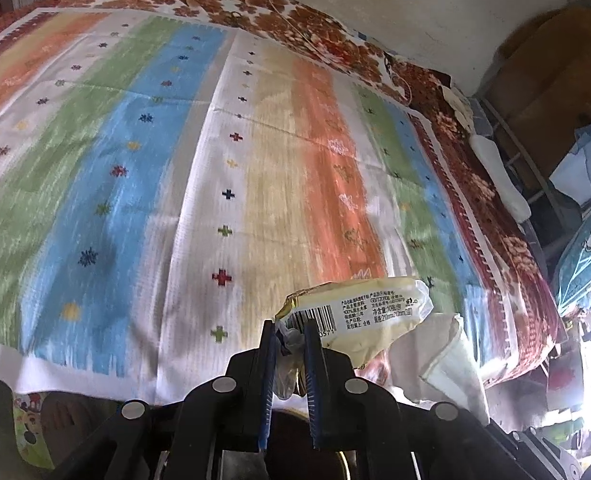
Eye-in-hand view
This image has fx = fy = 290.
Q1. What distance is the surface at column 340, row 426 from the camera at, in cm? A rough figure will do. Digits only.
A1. 6

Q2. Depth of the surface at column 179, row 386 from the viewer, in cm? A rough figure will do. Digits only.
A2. 24

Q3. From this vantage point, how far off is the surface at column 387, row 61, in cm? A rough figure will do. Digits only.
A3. 97

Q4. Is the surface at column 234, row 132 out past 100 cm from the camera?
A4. no

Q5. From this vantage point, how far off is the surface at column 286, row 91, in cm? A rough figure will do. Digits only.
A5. 57

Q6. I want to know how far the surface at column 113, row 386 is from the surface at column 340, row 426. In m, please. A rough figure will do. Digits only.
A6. 0.25

